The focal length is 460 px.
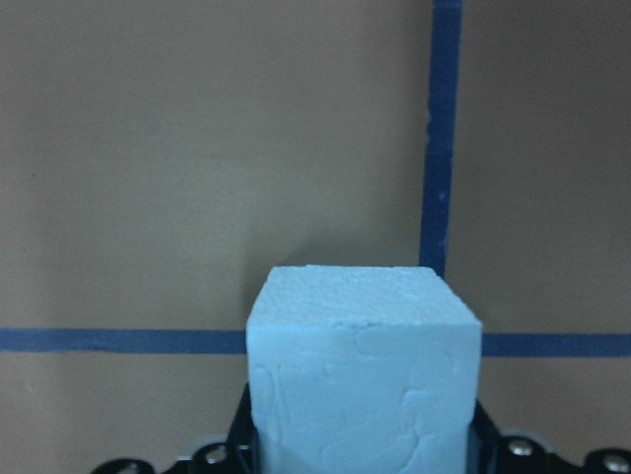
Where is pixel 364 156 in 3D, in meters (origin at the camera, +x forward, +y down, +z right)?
(0.165, -0.030, 0.017)

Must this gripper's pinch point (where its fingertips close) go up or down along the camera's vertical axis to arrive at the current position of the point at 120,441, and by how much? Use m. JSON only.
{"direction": "down", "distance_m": 0.026}

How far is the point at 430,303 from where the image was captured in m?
0.131

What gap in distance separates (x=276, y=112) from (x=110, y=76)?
0.193 feet

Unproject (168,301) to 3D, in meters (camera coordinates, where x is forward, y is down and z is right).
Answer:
(0.176, 0.024, -0.058)

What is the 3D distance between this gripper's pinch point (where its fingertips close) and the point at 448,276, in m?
0.059

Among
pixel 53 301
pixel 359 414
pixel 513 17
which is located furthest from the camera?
pixel 53 301

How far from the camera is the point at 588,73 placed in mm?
159

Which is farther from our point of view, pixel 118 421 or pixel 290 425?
pixel 118 421

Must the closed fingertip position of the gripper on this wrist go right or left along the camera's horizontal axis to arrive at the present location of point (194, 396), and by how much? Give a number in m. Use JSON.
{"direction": "left", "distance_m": 0.062}

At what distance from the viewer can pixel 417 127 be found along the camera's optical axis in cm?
16.3

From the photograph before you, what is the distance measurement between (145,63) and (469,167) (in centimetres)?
12.0

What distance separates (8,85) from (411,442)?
176 millimetres

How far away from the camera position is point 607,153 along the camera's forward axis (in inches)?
6.49

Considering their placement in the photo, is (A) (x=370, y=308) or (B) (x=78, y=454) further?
(B) (x=78, y=454)

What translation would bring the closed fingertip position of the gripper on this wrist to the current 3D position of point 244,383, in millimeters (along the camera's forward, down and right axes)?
(23, 1, -42)

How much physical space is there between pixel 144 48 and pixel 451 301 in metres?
0.131

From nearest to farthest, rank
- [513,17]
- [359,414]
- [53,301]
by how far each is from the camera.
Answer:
[359,414]
[513,17]
[53,301]

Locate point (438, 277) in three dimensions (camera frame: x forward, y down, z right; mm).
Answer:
(159, 14, 42)

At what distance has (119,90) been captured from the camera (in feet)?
0.526

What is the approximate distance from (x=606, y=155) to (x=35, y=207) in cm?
21.0

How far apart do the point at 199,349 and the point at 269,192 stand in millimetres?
68

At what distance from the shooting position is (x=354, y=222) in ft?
0.558

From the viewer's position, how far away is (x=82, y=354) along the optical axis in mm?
181

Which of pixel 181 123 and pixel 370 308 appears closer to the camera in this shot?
pixel 370 308

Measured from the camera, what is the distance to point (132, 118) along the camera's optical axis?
162mm

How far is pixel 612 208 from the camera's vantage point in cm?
16.9
